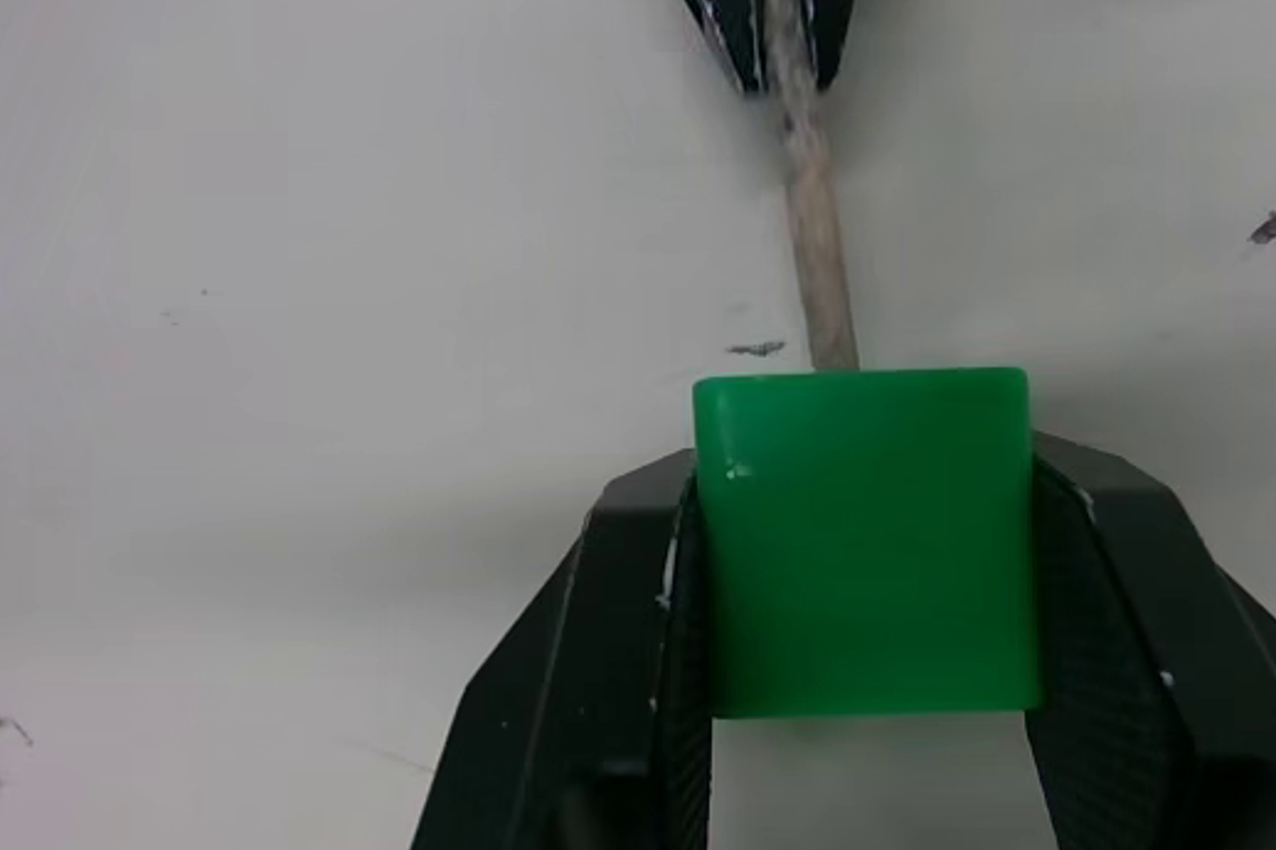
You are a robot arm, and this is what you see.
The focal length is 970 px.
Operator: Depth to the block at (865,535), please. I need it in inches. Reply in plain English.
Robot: Along the camera's viewing axis, the block at (865,535) is 3.1 inches out.
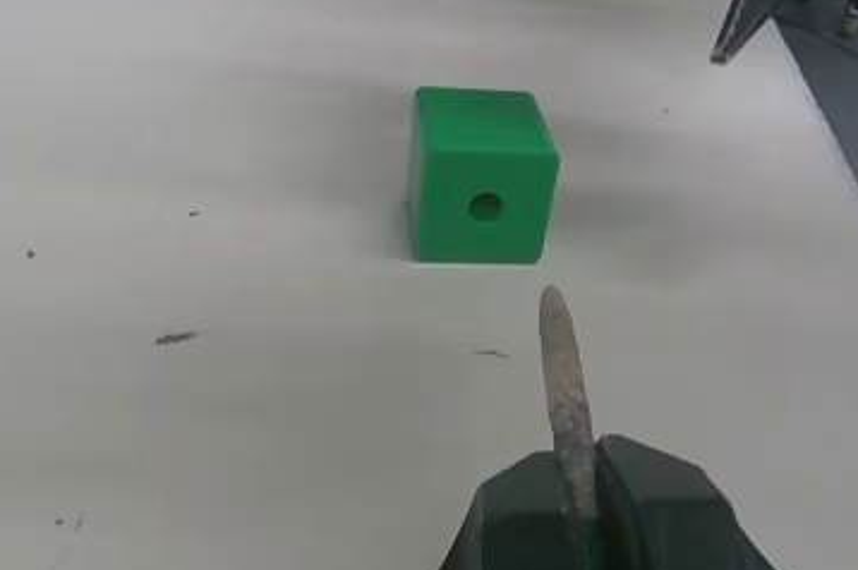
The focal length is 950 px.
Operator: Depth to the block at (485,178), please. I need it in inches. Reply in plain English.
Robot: Along the camera's viewing axis, the block at (485,178) is 7.8 inches out.
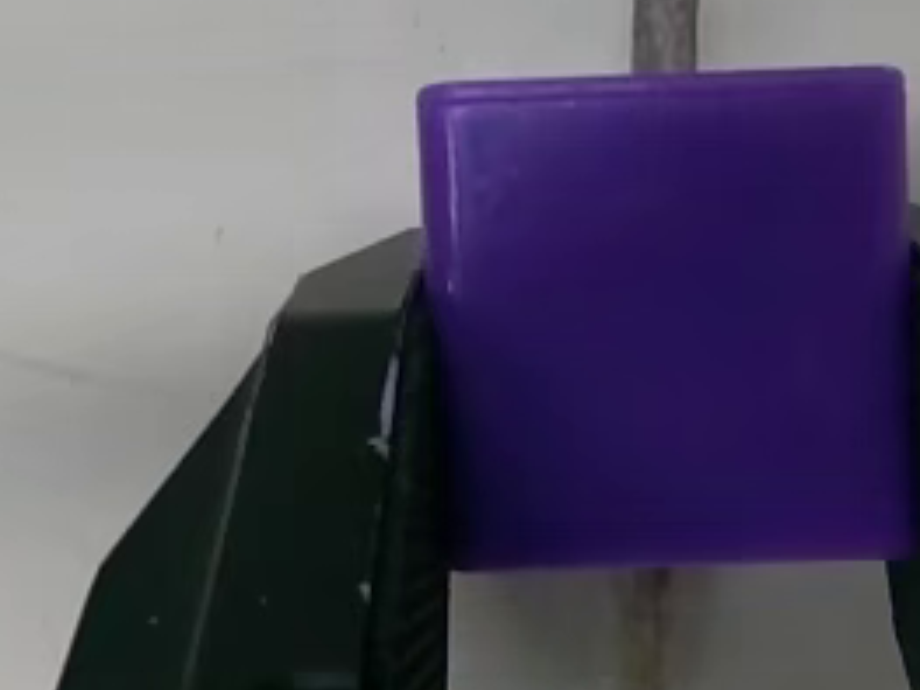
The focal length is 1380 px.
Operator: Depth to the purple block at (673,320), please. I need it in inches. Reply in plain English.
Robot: Along the camera's viewing axis, the purple block at (673,320) is 3.1 inches out.
